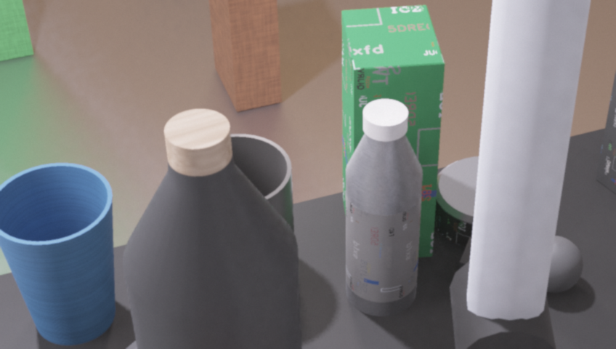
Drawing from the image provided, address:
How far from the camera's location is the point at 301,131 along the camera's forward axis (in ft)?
8.133

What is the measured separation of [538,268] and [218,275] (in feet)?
0.693

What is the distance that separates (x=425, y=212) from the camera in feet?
2.823

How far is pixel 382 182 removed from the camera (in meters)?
0.765

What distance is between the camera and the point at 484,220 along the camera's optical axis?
632 millimetres

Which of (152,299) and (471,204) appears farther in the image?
(471,204)

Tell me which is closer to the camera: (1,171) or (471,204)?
(471,204)

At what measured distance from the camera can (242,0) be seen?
236.0cm

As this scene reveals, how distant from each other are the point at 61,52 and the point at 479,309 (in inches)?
87.23

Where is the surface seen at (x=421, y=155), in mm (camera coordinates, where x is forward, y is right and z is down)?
(824, 83, -14)

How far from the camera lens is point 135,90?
8.570 feet

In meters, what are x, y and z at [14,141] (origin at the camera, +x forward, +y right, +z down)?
(2.475, -0.645, -0.073)

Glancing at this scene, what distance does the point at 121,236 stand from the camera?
2.230 meters

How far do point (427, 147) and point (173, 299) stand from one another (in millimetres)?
334

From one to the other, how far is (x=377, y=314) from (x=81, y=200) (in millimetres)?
235

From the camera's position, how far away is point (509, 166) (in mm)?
596

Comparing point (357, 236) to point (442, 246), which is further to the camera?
point (442, 246)
